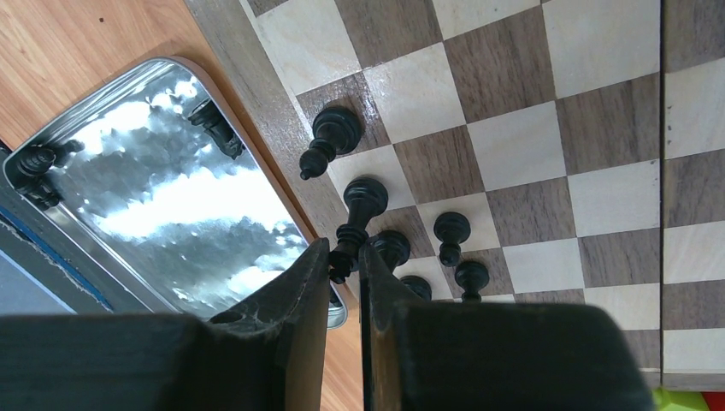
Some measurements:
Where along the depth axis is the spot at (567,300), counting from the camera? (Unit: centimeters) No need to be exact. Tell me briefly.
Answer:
Maybe 17 centimeters.
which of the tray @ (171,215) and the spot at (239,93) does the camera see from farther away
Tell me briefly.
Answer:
That's the tray @ (171,215).
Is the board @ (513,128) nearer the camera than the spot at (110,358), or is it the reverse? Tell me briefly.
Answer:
The spot at (110,358) sits closer.
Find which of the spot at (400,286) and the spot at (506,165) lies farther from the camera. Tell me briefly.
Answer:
It's the spot at (506,165).
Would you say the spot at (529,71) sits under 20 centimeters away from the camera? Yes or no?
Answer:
Yes.
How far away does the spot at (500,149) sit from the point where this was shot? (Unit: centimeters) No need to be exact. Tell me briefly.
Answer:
Around 14 centimeters.
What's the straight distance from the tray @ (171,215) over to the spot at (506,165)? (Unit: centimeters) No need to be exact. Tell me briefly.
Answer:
That's roughly 21 centimeters.
